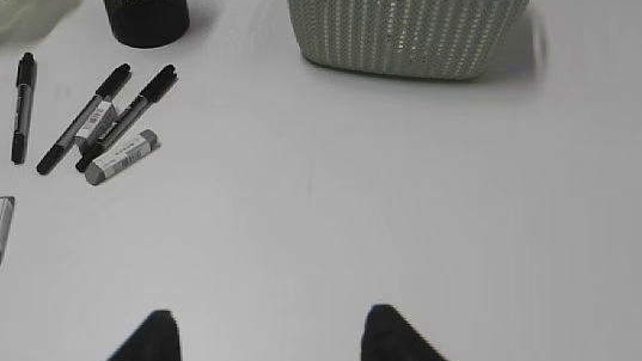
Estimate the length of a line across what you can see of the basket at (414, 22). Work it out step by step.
Physical span: about 17.3 cm
Opposite edges: (292, 23), (514, 23)
Apparent span = 514 - 292 = 222 px
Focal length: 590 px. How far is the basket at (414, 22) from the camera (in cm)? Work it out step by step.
Depth = focal length * physical span / apparent span = 590 * 17.3 / 222 = 46.0 cm
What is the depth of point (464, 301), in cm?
36.8
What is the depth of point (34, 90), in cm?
50.4
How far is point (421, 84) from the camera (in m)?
0.498
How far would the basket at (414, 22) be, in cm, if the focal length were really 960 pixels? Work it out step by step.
Depth = focal length * physical span / apparent span = 960 * 17.3 / 222 = 74.8 cm
